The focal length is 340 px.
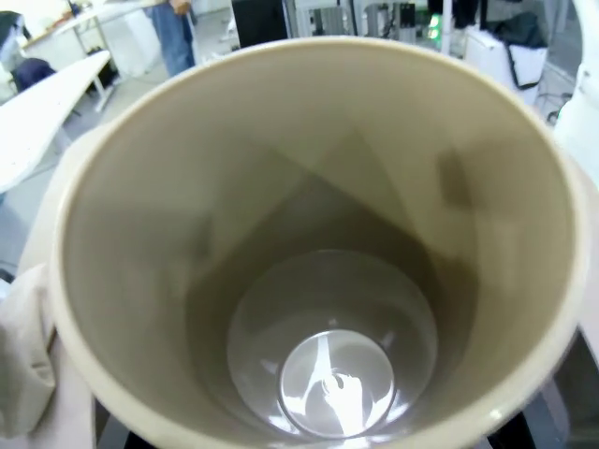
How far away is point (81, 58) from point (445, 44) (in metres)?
3.382

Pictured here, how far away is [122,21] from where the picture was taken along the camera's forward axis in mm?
2476

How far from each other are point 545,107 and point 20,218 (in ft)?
11.766

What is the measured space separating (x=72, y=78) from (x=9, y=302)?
29.88 inches

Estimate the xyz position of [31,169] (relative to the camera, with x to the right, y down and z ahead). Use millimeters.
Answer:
(-463, -104, 454)

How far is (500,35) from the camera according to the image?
1.417 meters

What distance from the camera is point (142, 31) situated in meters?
2.666

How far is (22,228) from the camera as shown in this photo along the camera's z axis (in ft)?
5.519

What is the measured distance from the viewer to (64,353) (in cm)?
20.3

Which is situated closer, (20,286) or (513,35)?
(20,286)

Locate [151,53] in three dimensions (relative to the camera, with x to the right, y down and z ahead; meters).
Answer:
(-1.499, -1.792, 2.920)

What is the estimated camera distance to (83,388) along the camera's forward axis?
7.26 inches

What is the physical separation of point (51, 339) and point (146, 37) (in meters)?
3.494

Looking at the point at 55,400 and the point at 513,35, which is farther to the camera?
the point at 513,35

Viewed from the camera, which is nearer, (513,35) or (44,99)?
(44,99)

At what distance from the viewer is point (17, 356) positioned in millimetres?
200

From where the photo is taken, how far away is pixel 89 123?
2.446 metres

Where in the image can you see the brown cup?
[328,233]
